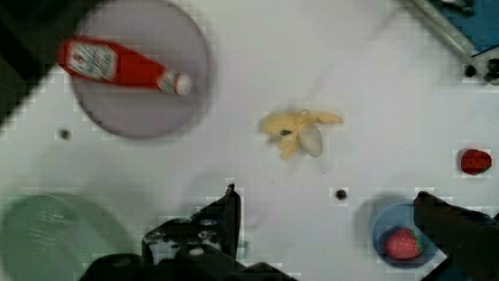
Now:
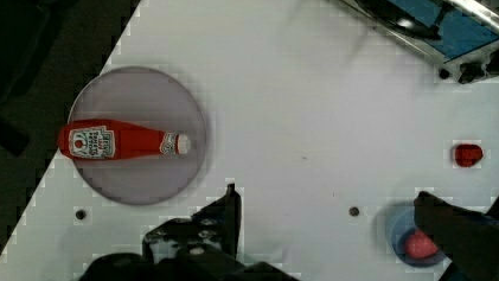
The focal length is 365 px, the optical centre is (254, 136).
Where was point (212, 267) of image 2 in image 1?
on the gripper
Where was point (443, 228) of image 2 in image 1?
on the gripper
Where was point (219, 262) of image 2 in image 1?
on the gripper
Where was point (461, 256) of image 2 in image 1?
on the gripper
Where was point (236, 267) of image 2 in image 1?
on the gripper
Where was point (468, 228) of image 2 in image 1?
on the gripper
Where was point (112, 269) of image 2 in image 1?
on the gripper
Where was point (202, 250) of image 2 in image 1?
on the gripper
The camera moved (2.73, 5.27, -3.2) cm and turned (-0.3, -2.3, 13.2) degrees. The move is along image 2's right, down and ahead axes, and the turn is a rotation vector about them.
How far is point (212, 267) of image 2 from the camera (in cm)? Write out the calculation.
In image 1: it moves with the camera, so can't triangulate
Depth by eye ≈ 9.4 cm
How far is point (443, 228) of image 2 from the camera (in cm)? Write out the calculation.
In image 1: it moves with the camera, so can't triangulate
Depth by eye ≈ 14.7 cm
